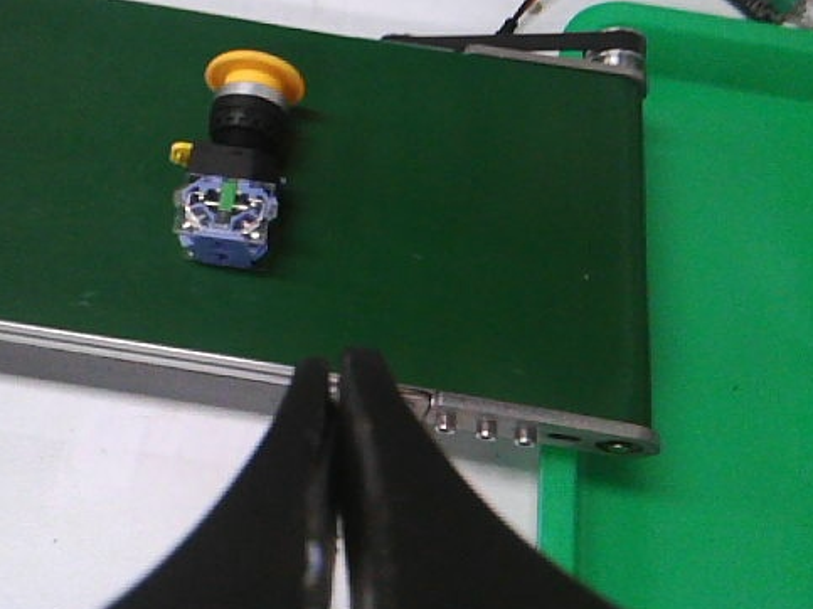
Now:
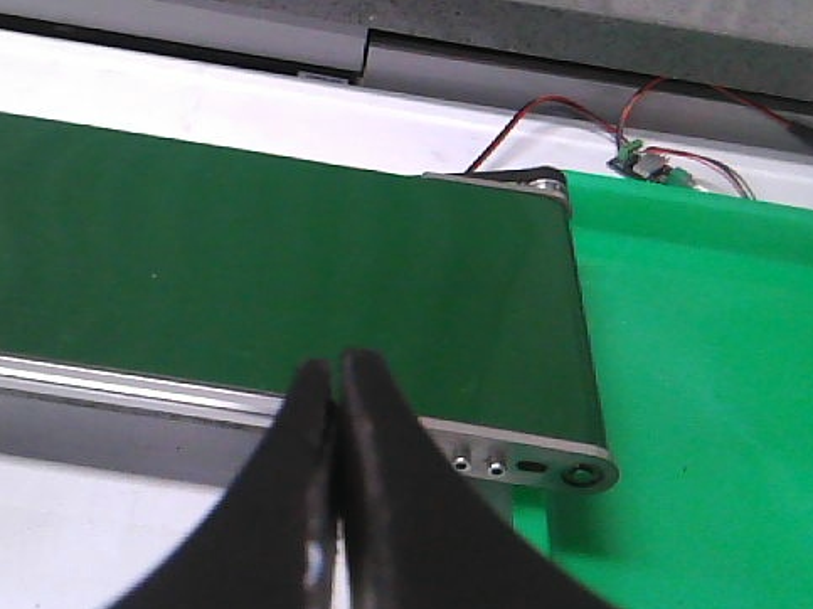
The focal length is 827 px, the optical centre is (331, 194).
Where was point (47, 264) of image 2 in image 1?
[25, 199]
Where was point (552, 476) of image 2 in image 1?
[586, 444]
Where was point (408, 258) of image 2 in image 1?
[443, 176]
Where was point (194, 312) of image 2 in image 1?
[193, 260]
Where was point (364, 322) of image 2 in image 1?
[387, 267]
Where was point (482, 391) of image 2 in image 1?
[517, 358]
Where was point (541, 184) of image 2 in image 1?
[613, 56]
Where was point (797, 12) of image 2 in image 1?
out of view
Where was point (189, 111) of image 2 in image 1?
out of view
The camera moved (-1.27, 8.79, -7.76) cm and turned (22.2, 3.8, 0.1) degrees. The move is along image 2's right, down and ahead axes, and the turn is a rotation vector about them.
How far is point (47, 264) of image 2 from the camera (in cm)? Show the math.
In image 1: (25, 199)
Lens distortion: small
Without the rotation = (25, 199) rotated by (-22.2, -3.8, -0.1) degrees = (-68, 543)
Shift in y = 543 − 264 = 279 px
Pixels from centre = 543 − 194 = 349 px
Depth = (focal length × move down − pixels from centre × move ahead) / shift = (827 × 8.79 − 349 × (-7.76)) / 279 = (7269.33 − (-2708.24)) / 279 = 9977.57 / 279 = 35.8 cm
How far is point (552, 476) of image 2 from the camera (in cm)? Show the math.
In image 1: (586, 444)
Lens distortion: small
Without the rotation = (586, 444) rotated by (-22.2, -3.8, -0.1) degrees = (578, 853)
Shift in y = 853 − 476 = 377 px
Pixels from centre = 853 − 194 = 659 px
Depth = (focal length × move down − pixels from centre × move ahead) / shift = (827 × 8.79 − 659 × (-7.76)) / 377 = (7269.33 − (-5113.84)) / 377 = 12383.17 / 377 = 32.8 cm
